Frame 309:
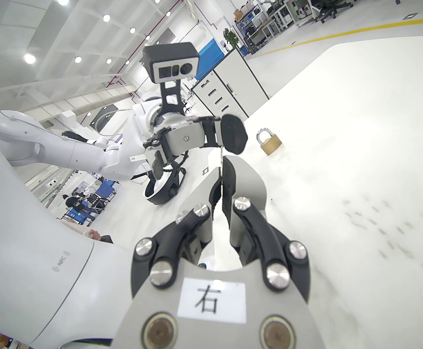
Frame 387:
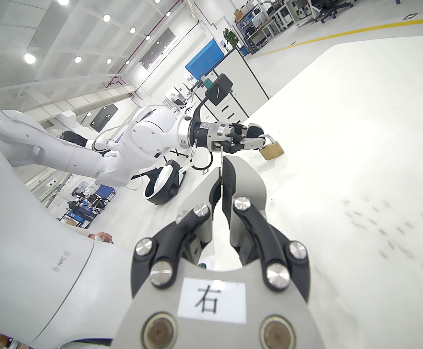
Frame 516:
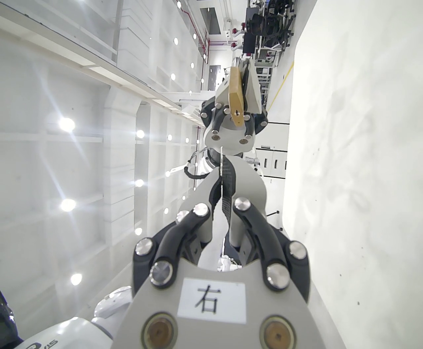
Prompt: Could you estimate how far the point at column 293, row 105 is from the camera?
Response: 47.5 cm

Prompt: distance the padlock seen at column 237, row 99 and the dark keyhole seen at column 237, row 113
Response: 1.7 cm

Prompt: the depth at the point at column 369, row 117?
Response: 17.1 cm

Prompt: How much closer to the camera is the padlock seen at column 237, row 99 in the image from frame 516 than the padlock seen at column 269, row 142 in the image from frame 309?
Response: 21.8 cm

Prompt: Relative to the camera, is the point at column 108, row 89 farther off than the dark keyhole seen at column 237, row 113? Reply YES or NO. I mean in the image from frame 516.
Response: YES

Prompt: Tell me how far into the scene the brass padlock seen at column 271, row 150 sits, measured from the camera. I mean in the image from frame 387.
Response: 33.9 cm

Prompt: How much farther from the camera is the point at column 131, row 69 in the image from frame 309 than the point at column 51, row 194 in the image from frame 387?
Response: 120.8 cm

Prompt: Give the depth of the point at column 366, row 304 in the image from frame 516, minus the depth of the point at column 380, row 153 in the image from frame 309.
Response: -4.7 cm

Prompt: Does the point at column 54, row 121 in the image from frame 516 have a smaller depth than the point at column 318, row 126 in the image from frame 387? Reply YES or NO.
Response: NO

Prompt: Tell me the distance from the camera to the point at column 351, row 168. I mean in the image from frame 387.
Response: 21.4 cm

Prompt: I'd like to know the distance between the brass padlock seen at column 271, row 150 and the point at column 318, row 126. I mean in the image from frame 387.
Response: 9.7 cm

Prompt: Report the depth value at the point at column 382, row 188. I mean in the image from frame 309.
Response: 17.2 cm

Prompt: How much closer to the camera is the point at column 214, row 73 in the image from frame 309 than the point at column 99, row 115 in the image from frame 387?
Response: 337.2 cm

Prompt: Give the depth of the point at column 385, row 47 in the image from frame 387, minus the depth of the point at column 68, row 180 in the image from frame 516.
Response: -235.3 cm

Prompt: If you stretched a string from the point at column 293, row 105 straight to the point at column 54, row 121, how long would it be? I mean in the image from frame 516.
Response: 352.7 cm

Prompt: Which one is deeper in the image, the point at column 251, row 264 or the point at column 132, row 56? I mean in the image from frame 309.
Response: the point at column 132, row 56

